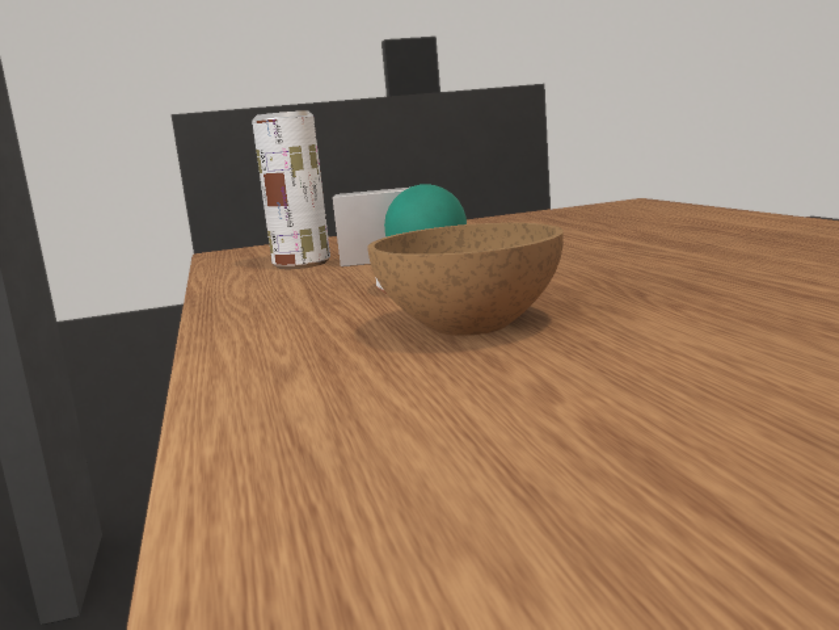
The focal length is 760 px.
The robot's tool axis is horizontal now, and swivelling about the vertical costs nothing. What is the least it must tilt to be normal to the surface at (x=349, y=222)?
About 0 degrees.

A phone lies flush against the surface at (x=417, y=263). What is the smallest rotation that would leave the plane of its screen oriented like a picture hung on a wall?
About 2 degrees.

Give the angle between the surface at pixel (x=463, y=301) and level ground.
About 58 degrees.

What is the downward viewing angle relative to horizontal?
About 14 degrees.

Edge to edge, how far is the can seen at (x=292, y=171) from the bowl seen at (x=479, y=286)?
About 22.0 cm.

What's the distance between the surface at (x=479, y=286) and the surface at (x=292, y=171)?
About 32.4 cm.

